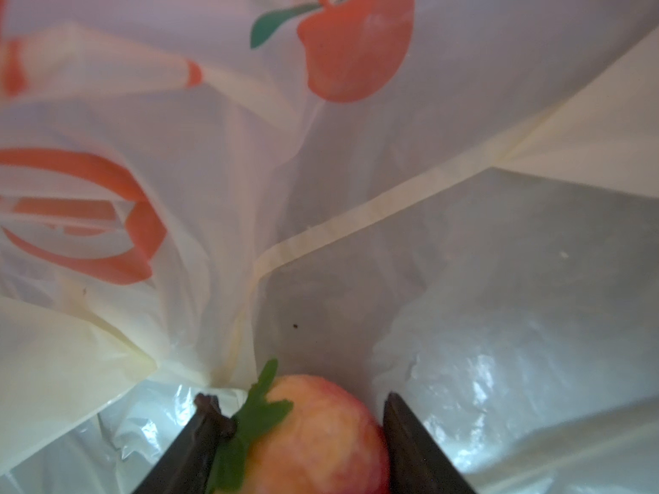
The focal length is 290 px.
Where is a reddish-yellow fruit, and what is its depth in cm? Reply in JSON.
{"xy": [318, 463], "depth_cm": 7.2}
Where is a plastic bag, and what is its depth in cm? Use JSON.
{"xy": [270, 211], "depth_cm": 11.7}
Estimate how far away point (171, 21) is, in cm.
11.9
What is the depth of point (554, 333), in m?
0.103
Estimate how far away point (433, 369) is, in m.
0.111
